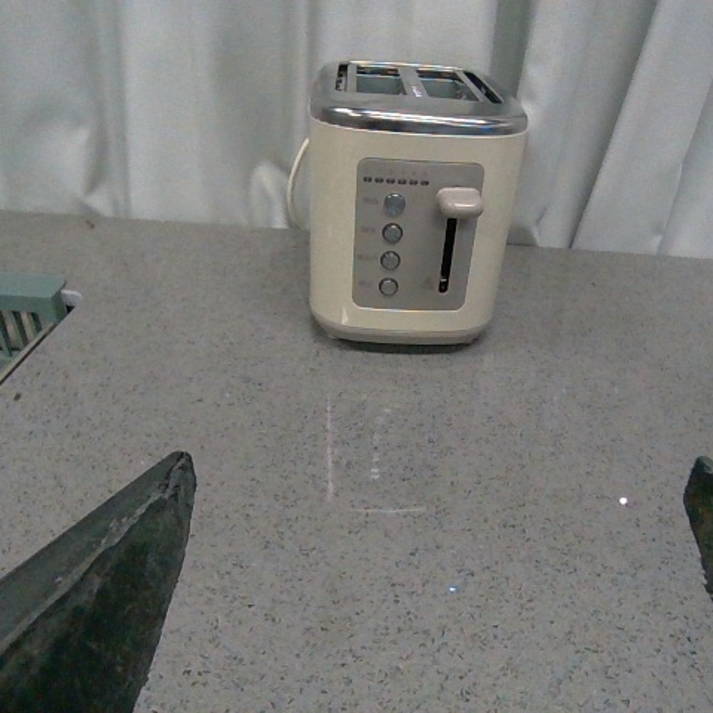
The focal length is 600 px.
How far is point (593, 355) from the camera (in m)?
0.508
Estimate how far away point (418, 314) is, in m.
0.458
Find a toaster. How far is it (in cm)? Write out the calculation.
Location: (415, 149)
Opposite edges: (310, 199), (511, 206)
Apparent size = sqrt((511 - 310)^2 + (206 - 199)^2) = 201 px
Physical size ≈ 14.3 cm
Distance = focal length * physical size / apparent size = 600 * 14.3 / 201 = 42.7 cm
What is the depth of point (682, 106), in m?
0.593
